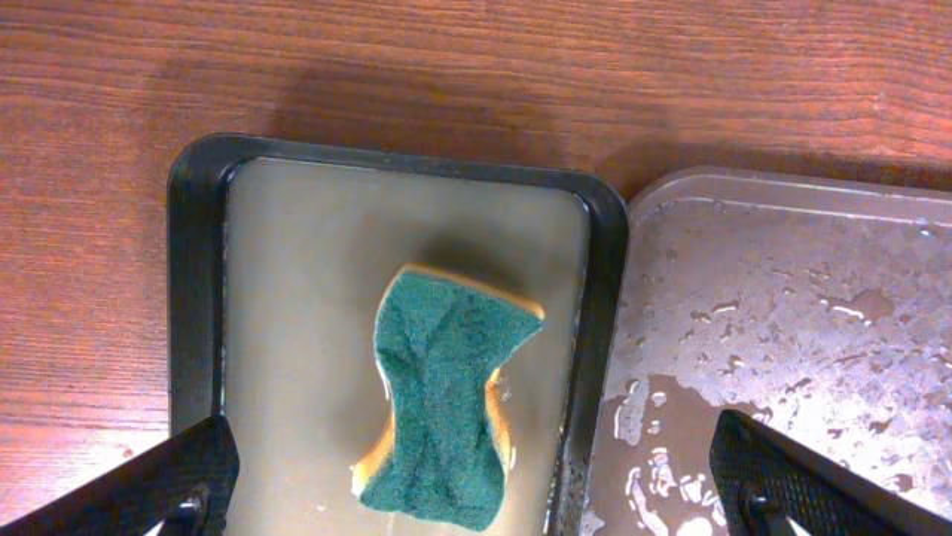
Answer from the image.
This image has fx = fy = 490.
Input: How big is the sideways gap from the hand to the sponge, and which way? (in millimeters) Use signs: + is right.
Output: -9
Input: Tool tip moves 200 millimeters along its heading. Still short of the sponge afterwards? (Y/N)
Output: N
